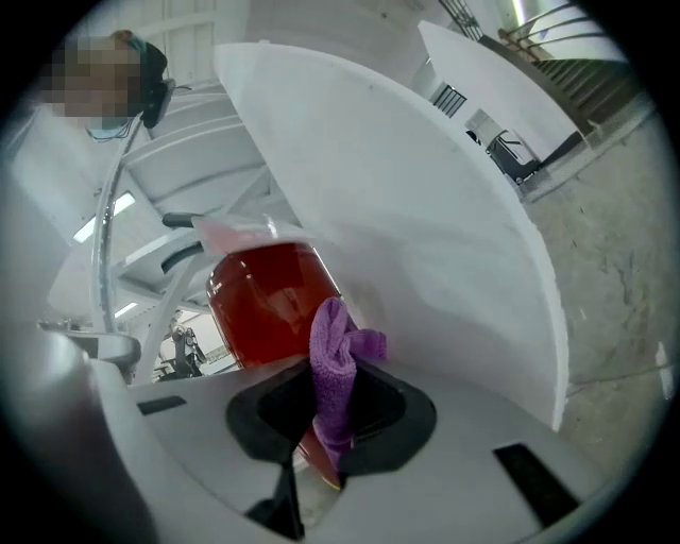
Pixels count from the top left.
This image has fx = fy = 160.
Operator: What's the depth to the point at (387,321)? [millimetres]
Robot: Approx. 165 millimetres
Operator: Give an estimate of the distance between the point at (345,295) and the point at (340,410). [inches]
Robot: Approx. 5.9 inches
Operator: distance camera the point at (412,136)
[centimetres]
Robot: Approx. 6.6 centimetres
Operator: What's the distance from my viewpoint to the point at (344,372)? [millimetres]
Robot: Approx. 83 millimetres
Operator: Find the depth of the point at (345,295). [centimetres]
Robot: Approx. 22.5 centimetres
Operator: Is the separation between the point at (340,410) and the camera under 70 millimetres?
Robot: No
